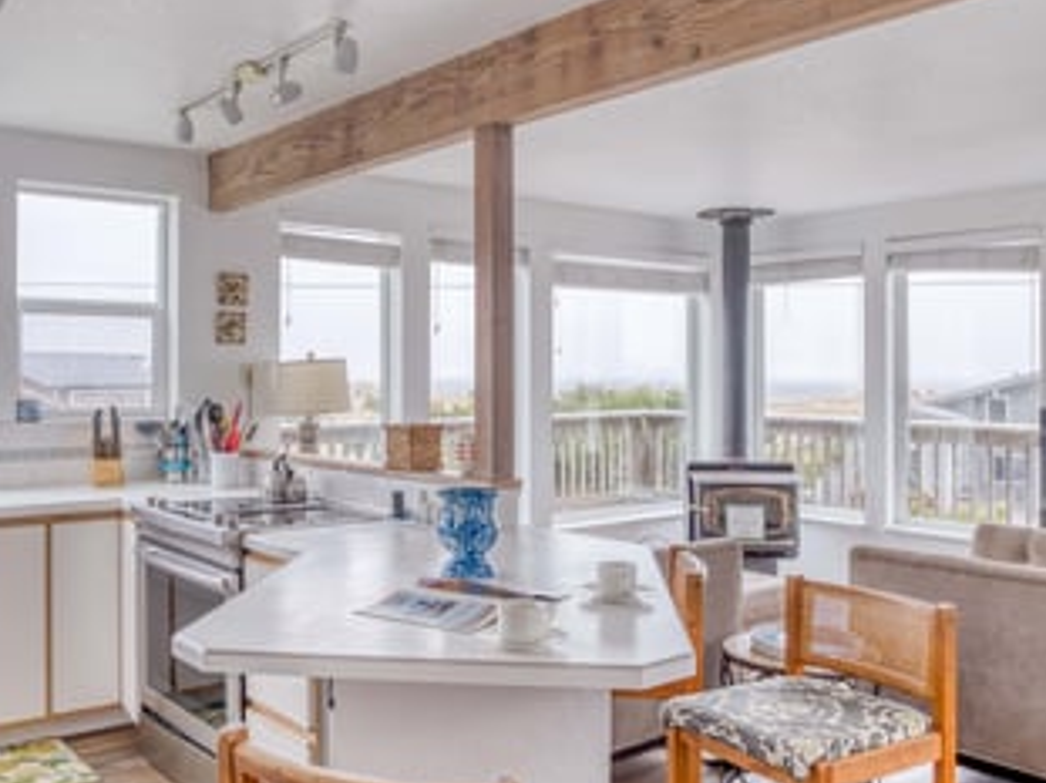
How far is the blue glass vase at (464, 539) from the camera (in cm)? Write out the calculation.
Edges: (468, 484), (468, 581)
Actual size: about 22.0 cm
Size in the image = 581 - 484 = 97 px
Focal length: about 1020 px
Depth = focal length * actual size / size in the image = 1020 * 22.0 / 97 = 231.3 cm
